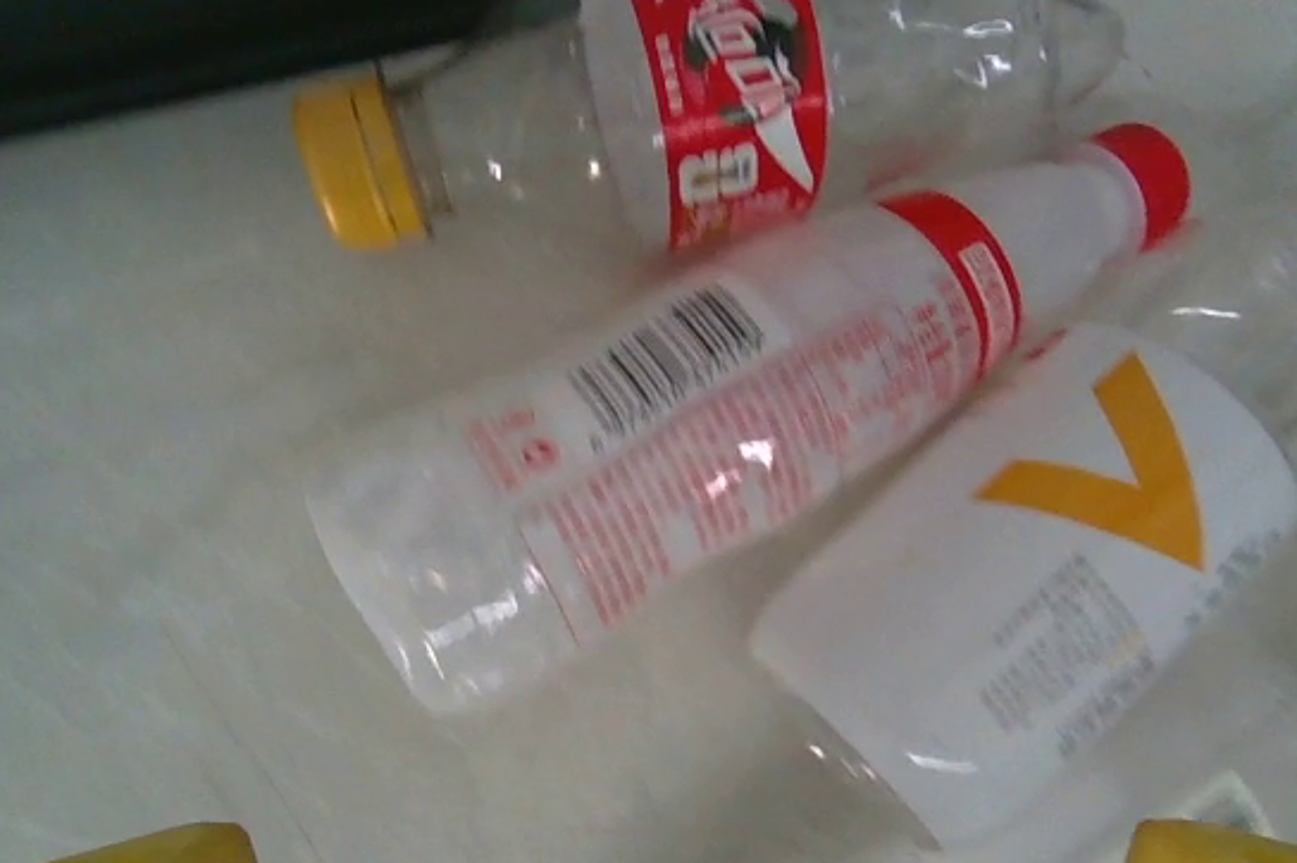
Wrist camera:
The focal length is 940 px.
| the red-capped bottle located at [721, 411] breadth | 50 mm. |
| straight-line distance the yellow-capped bottle located at [697, 67] to the white-labelled bottle located at [1043, 575] | 109 mm. |
